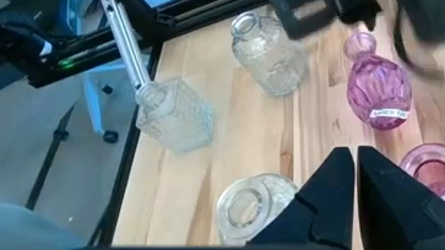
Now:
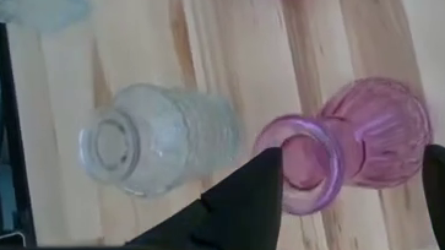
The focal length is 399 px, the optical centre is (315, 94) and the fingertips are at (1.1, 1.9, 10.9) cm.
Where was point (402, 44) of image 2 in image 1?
out of view
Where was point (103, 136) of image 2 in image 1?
[240, 201]
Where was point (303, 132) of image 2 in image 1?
[437, 158]
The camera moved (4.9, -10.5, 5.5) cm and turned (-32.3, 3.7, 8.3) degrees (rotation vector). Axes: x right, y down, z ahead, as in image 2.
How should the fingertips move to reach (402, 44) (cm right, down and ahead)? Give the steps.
In image 1: out of view, so can't triangulate
Depth by eye ≈ 26.4 cm
Right of the camera = (x - centre x) · depth / focal length = (402 - 315) · 26.4 / 399 = 5.8 cm
Down from the camera = (y - centre y) · depth / focal length = (44 - 94) · 26.4 / 399 = -3.3 cm
Offset = (right, down, depth) - fingertips = (5.8, -3.3, 26.4) - (1.1, 1.9, 10.9) = (4.7, -5.2, 15.5) cm
Would the fingertips close on that exact spot? no
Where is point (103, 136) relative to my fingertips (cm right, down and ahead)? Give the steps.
In image 1: (240, 201)
Lens distortion: small
Without the rotation = (240, 201) rotated by (32.3, -3.7, -8.3) degrees = (212, -17)
Parallax in y = -17 - 136 = -153 px
Pixels from centre = -17 - 94 = -111 px
Depth = (focal length · move down - pixels from centre · move ahead) / parallax = (399 · (-10.5) - (-111) · 5.5) / (-153) = (-4189.5 - (-610.5)) / (-153) = -3579 / (-153) = 23.4 cm
Right of the camera ≈ -12.6 cm
Down from the camera ≈ 2.5 cm
Offset = (right, down, depth) - fingertips = (-12.6, 2.5, 23.4) - (1.1, 1.9, 10.9) = (-13.7, 0.6, 12.5) cm
Would the fingertips close on that exact spot? no
